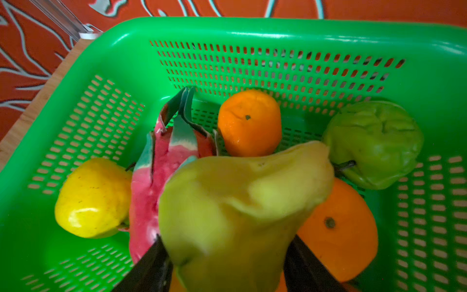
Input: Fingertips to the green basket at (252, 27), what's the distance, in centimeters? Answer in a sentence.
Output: Measured from the fingertips, the green basket at (252, 27) is 15.7 cm away.
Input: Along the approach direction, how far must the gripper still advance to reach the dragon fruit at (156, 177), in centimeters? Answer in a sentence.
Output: Measured along the approach axis, the fingertips are short of the dragon fruit at (156, 177) by 4.2 cm.
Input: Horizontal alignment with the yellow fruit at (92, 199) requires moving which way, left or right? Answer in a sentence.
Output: To grasp the yellow fruit at (92, 199), the jaws have to slide left.
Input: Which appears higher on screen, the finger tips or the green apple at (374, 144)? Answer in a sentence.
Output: In the frame, the green apple at (374, 144) appears higher than the finger tips.
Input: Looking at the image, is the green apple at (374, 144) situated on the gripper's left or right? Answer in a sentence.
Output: The side of the gripper that the green apple at (374, 144) is on is the right.
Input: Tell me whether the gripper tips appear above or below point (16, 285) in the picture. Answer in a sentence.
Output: In the picture, the gripper tips are above point (16, 285).
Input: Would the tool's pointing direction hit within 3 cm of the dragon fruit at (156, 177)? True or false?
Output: false
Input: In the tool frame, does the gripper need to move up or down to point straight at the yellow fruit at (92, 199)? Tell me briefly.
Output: Shift down.
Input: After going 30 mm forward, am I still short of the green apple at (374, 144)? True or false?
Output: true
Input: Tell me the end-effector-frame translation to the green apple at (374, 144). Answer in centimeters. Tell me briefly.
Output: Shift 11.0 cm right, 3.1 cm up and 4.4 cm forward.
